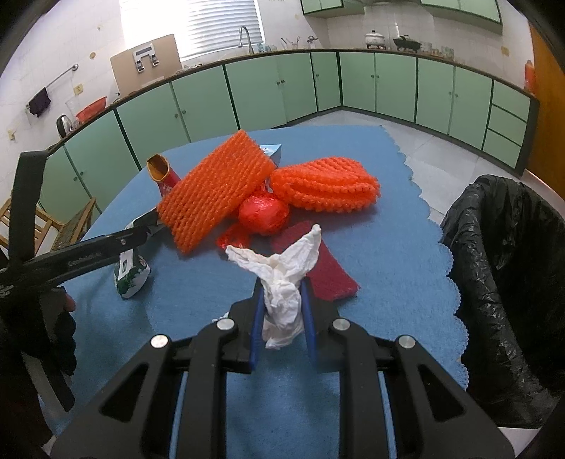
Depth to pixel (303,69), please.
5.3 feet
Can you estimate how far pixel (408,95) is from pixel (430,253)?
6.8 feet
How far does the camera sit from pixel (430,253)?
0.5 feet
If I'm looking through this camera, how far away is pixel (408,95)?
4.8 feet
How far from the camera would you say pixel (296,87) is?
5.5 feet
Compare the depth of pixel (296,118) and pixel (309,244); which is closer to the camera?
Pixel (309,244)
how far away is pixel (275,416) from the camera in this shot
0.3 feet
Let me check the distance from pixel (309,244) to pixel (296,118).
6.8 feet
